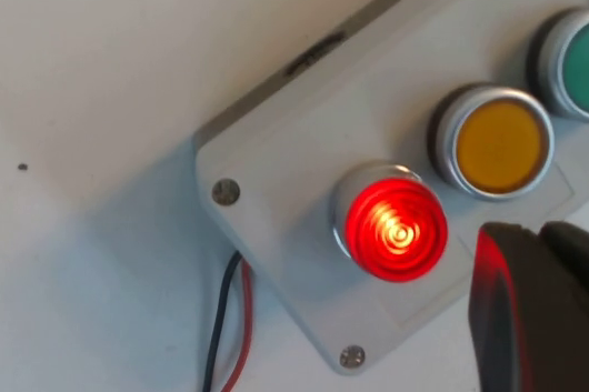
narrower than 2 inches, the button at pixel (491,136)? (Y/N)

Y

What is the distance between the camera and the button at pixel (491,136)?

Around 6.4 inches

